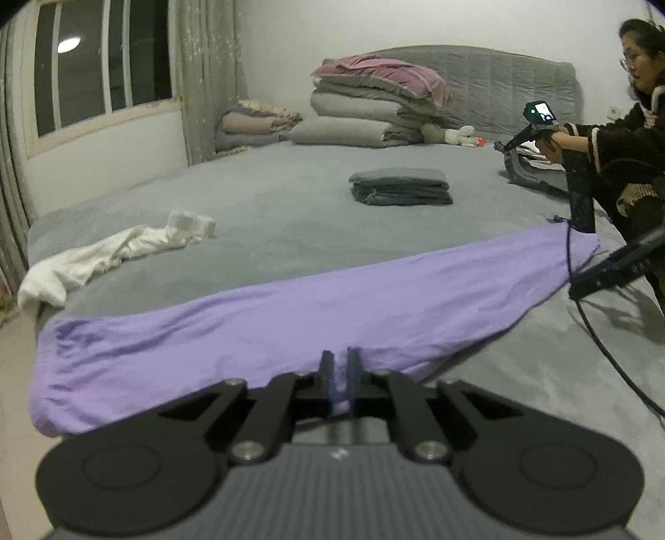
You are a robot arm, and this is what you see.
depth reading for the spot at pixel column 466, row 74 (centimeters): 149.2
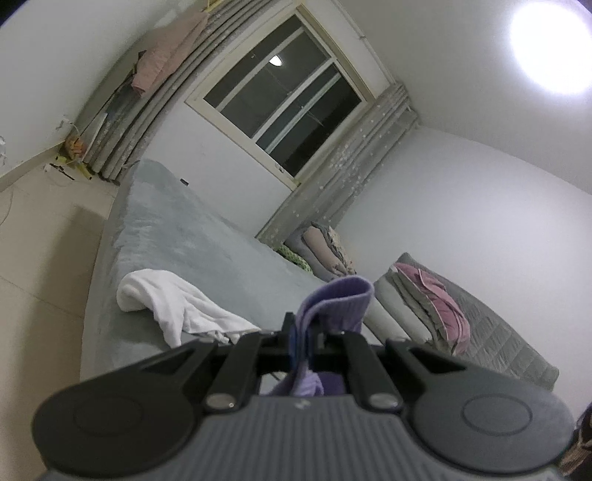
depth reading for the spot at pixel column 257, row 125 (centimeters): 243.6
